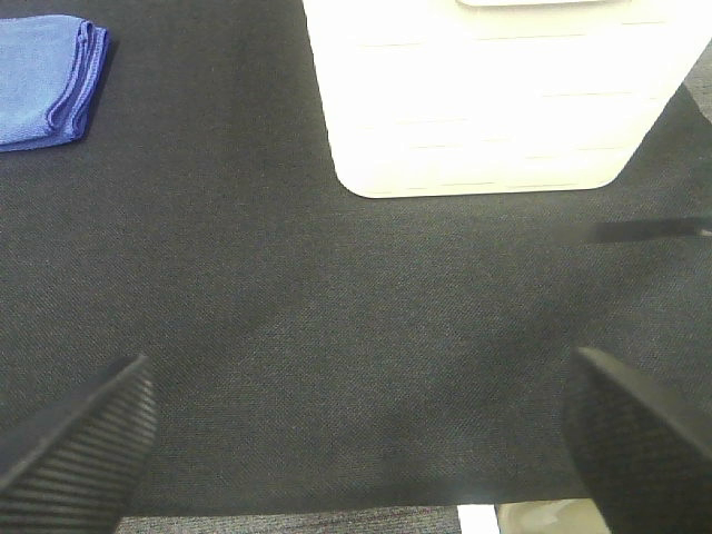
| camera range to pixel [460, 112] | 31.8 cm |
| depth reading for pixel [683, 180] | 40.6 cm |
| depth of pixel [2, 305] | 35.1 cm |
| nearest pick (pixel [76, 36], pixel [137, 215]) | pixel [137, 215] |
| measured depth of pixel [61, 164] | 41.6 cm |
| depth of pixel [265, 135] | 43.3 cm |
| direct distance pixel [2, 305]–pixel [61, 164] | 11.8 cm |
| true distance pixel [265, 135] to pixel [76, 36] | 20.7 cm |
